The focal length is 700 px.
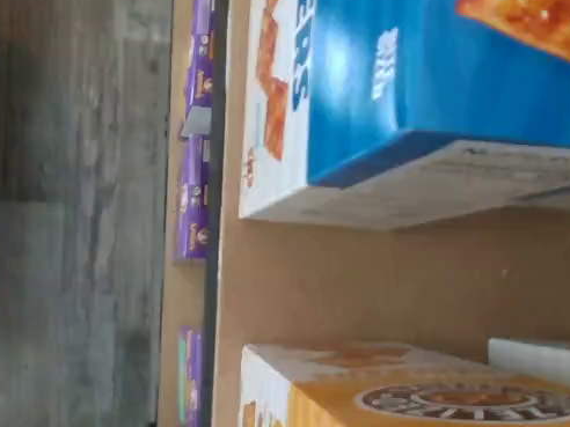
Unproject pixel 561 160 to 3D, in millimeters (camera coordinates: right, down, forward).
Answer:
(55, -11, 139)

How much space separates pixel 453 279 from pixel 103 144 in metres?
0.784

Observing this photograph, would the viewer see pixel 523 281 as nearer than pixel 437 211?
No

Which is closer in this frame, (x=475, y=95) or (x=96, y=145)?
(x=475, y=95)

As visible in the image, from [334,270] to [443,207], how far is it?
108mm

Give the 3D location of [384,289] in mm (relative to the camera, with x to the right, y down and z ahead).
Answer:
(49, 37, 339)

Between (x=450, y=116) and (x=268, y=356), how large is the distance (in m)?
0.169

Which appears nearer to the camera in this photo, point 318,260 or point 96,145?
point 318,260

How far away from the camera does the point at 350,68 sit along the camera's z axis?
0.166m

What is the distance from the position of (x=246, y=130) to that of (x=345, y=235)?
7.0 cm

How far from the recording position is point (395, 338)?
339mm

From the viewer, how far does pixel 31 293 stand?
99.6 cm

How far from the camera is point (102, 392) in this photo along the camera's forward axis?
1.003 m

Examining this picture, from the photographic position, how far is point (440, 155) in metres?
0.144

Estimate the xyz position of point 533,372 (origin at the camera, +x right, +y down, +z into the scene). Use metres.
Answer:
(0.111, 0.071, 0.306)

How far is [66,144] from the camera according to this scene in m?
1.026

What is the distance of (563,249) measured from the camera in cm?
36.2

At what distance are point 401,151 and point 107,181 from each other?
935 mm

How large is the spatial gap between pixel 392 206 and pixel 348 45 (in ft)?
0.270

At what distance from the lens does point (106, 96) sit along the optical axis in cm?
104.4

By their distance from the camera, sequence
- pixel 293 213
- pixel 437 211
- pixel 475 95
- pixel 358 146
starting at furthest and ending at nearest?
pixel 293 213, pixel 437 211, pixel 358 146, pixel 475 95

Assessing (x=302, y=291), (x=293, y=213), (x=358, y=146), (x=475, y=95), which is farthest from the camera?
(x=302, y=291)

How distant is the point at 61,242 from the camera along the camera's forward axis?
1.011m
